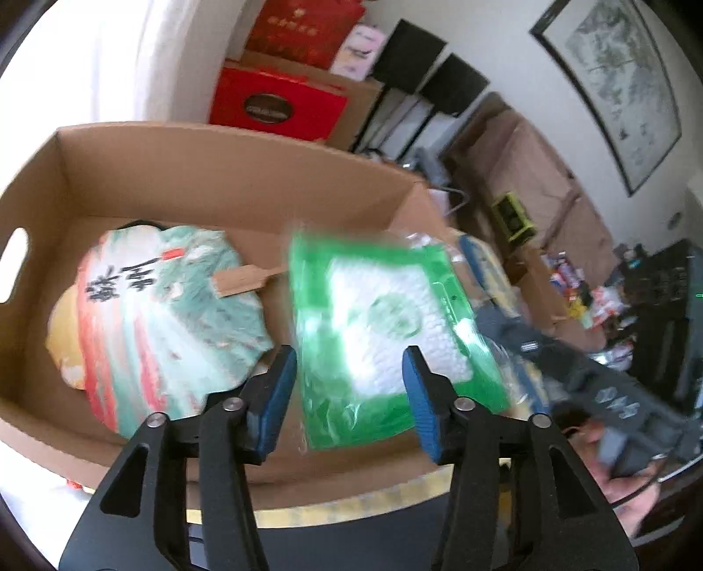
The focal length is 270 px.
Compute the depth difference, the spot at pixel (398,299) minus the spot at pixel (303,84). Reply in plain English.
-30.8 centimeters, approximately.
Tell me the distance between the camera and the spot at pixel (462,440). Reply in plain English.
6.4 centimeters.
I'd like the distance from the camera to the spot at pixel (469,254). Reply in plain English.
Around 43.4 centimeters.
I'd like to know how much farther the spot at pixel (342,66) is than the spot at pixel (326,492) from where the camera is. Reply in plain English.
About 45.7 centimeters.
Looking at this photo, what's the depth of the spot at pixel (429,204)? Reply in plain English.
I'd estimate 23.7 centimeters.
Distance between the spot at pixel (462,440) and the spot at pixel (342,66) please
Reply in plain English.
Estimated: 77.1 centimeters.
